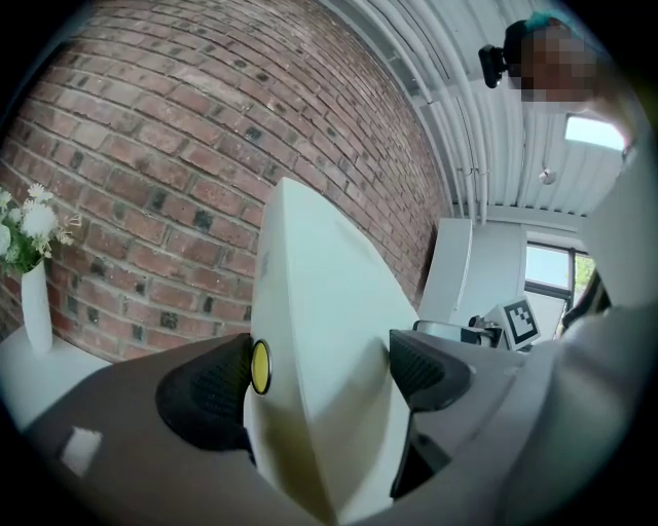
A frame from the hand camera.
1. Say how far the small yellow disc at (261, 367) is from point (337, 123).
644 mm
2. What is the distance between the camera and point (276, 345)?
69 mm
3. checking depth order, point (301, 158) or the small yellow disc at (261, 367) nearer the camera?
the small yellow disc at (261, 367)
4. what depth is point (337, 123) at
431 mm
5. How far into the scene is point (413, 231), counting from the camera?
909 mm
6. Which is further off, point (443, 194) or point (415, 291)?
point (443, 194)
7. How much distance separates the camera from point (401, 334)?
84 mm
